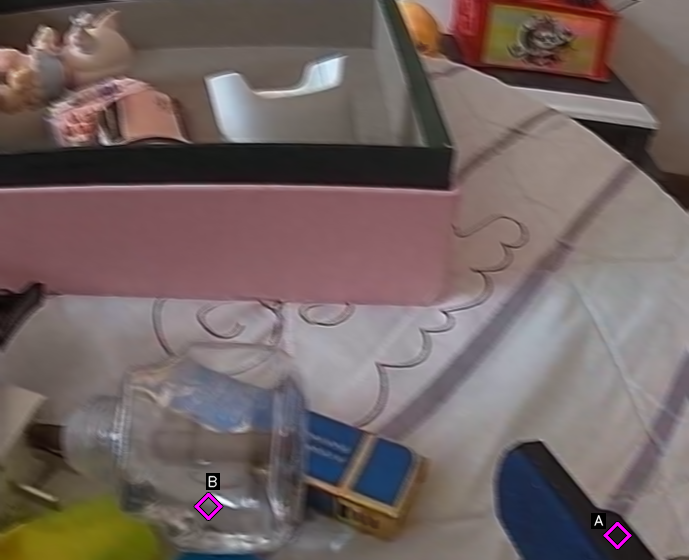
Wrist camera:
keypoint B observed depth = 11.8 cm
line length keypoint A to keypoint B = 8.1 cm
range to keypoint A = 8.0 cm
